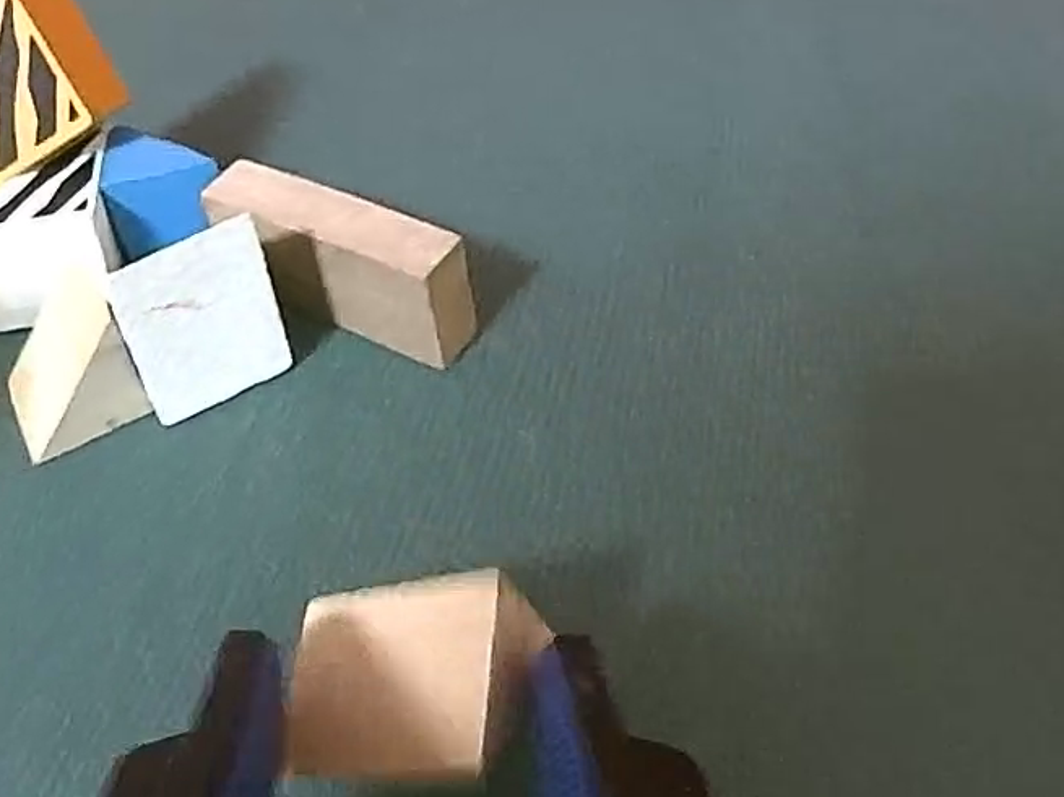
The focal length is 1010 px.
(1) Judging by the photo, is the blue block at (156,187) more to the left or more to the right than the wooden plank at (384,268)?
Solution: left
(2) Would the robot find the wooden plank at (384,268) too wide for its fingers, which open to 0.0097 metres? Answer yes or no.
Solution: yes
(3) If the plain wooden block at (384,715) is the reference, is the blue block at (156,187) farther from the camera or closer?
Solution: farther
